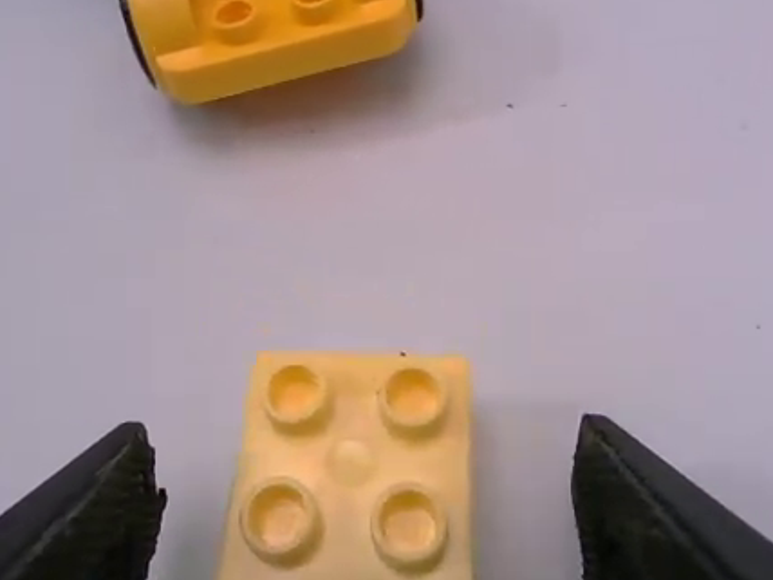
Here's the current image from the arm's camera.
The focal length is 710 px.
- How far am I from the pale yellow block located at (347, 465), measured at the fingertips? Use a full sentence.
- From the end effector fingertips to the pale yellow block located at (347, 465) it is 3 millimetres.
